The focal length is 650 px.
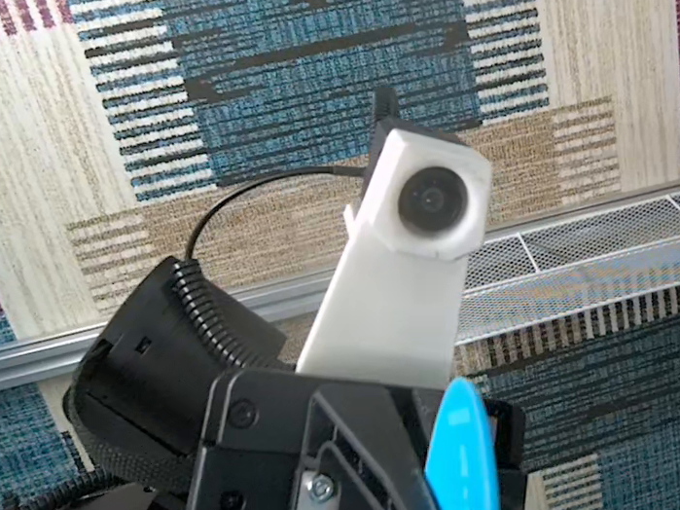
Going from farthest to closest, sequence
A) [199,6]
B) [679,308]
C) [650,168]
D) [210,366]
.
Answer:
[679,308] > [650,168] > [199,6] > [210,366]

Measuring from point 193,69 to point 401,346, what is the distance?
462mm

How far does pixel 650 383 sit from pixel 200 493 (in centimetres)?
66.3

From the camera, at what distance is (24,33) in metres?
0.611

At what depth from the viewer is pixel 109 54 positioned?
0.615 m

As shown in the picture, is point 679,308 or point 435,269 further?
point 679,308

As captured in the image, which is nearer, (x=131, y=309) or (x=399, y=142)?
(x=399, y=142)

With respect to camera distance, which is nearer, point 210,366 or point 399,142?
point 399,142

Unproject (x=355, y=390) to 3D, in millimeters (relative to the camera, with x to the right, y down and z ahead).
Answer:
(6, 36, 195)

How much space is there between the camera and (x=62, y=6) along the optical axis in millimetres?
602

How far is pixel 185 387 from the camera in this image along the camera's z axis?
273 millimetres

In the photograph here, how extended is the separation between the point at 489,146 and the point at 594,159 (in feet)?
0.371

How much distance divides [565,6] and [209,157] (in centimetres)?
35.9

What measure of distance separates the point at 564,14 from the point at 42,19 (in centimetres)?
45.4

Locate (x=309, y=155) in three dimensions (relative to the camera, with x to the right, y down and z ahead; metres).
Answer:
(-0.023, -0.090, 0.642)

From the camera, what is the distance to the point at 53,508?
328mm

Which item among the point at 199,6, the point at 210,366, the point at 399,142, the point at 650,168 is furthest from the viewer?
the point at 650,168

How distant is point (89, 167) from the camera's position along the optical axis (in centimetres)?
65.1

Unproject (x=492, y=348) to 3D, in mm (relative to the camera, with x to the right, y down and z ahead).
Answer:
(171, 96, 716)

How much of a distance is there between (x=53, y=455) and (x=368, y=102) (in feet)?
1.499

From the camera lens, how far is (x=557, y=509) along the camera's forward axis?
2.581 ft

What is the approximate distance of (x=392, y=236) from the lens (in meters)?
0.206

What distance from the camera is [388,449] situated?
0.174 m
